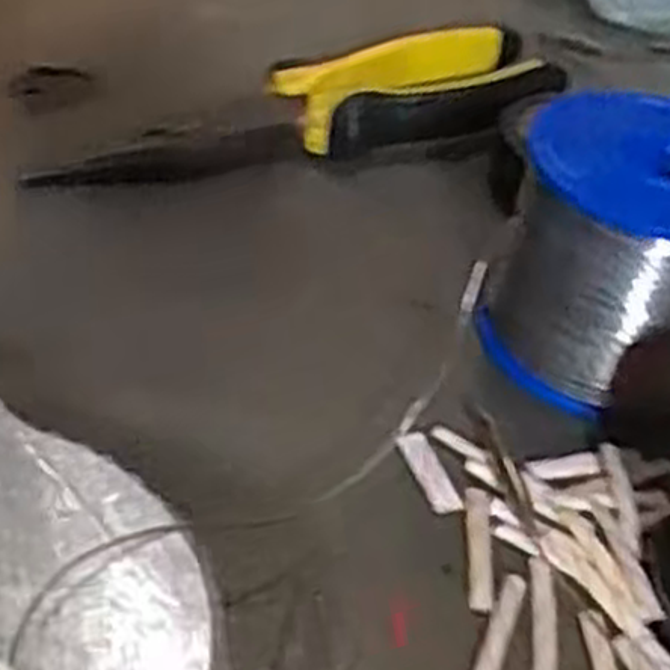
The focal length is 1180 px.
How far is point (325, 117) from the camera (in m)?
0.382
